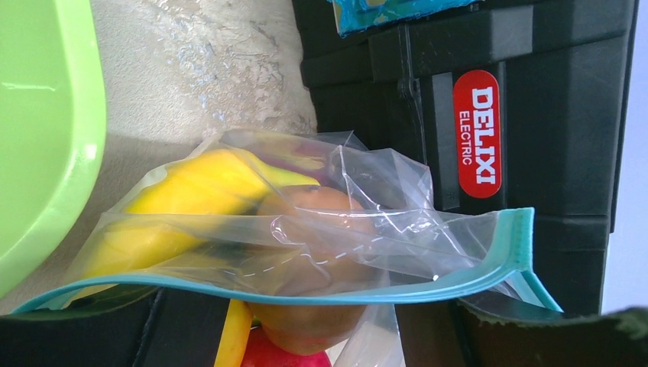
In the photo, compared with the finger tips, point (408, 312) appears lower.
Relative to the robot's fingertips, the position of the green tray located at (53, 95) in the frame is higher.
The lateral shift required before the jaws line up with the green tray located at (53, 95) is 0.071 metres left.
